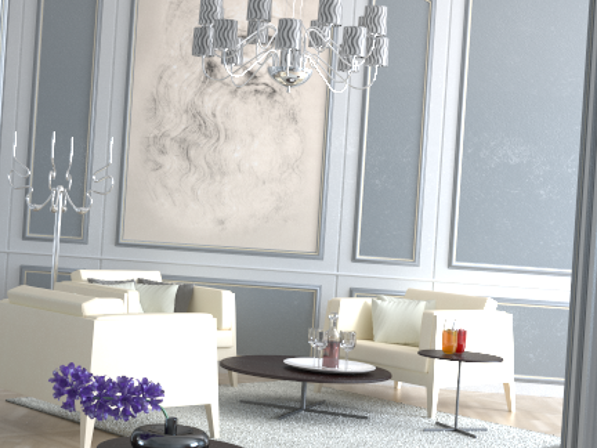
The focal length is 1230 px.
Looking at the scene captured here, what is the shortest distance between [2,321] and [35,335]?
28 centimetres

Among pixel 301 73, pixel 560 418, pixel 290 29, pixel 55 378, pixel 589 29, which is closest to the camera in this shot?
pixel 55 378

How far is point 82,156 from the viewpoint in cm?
757

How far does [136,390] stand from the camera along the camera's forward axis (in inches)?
123

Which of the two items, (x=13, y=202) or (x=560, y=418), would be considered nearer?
(x=560, y=418)

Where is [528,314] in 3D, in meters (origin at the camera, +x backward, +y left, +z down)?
(-7.58, -1.40, 0.55)

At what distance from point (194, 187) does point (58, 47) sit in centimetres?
122

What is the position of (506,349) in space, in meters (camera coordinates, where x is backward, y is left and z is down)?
(-6.84, -1.14, 0.69)

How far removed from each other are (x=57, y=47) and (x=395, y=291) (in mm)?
2587

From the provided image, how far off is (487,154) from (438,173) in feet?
1.03

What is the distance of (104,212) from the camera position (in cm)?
758

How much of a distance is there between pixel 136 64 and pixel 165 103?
11.9 inches

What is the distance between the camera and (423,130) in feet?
24.8

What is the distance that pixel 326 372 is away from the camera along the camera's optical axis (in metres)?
6.14

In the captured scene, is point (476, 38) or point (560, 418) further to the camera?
point (476, 38)

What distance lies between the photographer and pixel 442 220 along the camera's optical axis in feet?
24.8

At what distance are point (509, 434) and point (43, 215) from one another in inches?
126

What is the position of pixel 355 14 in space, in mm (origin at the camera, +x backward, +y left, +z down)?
(-7563, -350, -1290)

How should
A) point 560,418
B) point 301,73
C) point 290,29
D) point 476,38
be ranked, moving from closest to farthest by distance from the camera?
point 290,29
point 301,73
point 560,418
point 476,38

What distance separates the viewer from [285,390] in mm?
6948

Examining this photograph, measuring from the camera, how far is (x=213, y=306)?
22.8 ft

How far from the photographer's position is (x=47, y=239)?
7573mm

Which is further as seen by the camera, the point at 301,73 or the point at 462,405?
the point at 462,405
